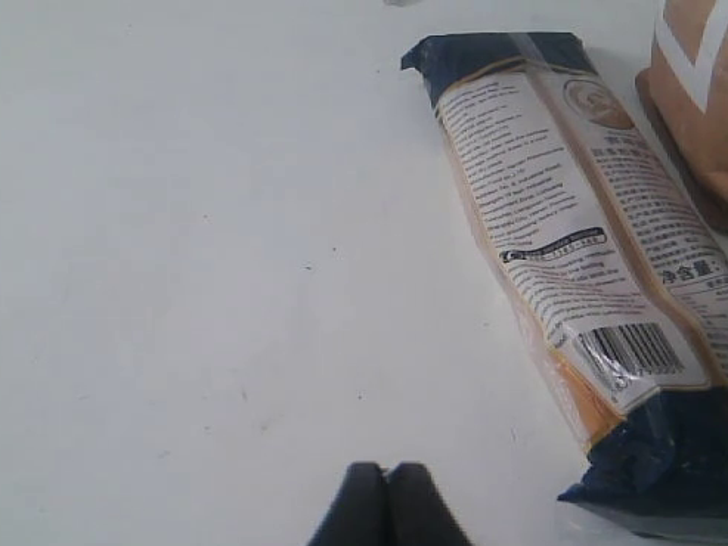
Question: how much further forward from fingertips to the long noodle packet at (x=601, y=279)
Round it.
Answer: About 6 inches

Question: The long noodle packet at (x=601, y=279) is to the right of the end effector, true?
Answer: Yes

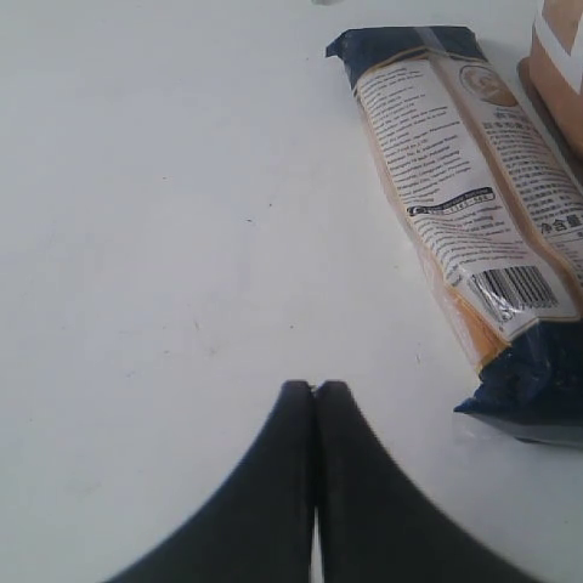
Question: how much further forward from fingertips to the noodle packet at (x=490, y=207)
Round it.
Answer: About 6 inches

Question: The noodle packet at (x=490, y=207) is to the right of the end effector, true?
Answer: Yes

